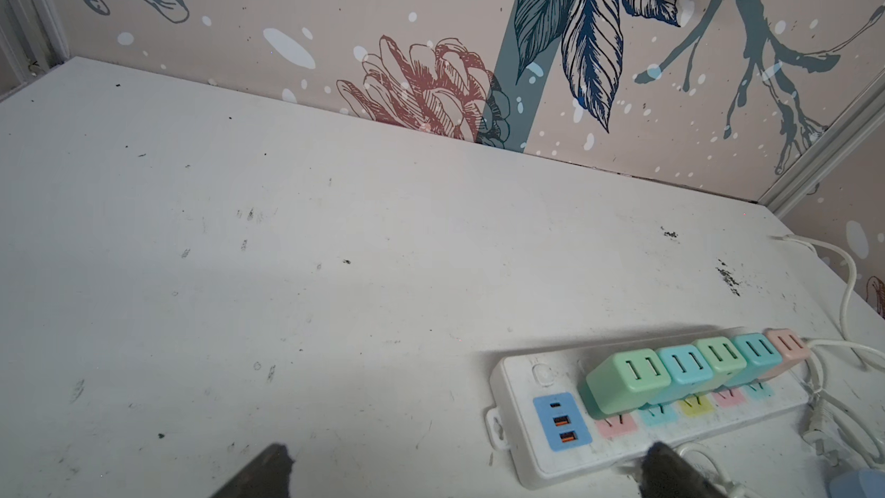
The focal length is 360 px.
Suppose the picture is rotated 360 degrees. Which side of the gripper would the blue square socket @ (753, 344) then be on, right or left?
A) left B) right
B
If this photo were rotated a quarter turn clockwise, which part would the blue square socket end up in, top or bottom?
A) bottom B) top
A
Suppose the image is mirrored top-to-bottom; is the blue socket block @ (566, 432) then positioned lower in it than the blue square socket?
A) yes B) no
B
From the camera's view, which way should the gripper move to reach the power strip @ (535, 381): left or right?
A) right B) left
A
